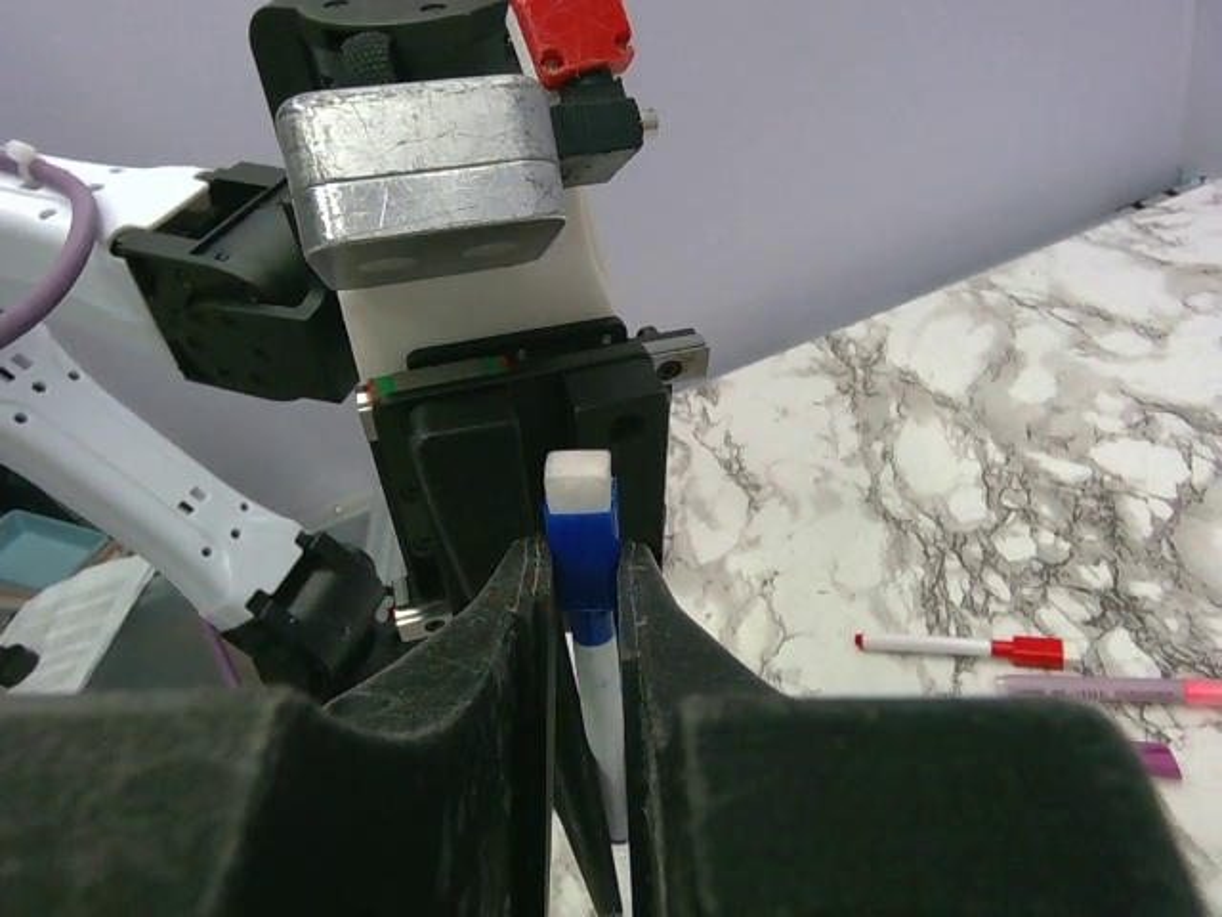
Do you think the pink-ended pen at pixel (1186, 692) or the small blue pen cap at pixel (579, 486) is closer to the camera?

small blue pen cap

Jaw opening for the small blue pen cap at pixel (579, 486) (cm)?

1.2

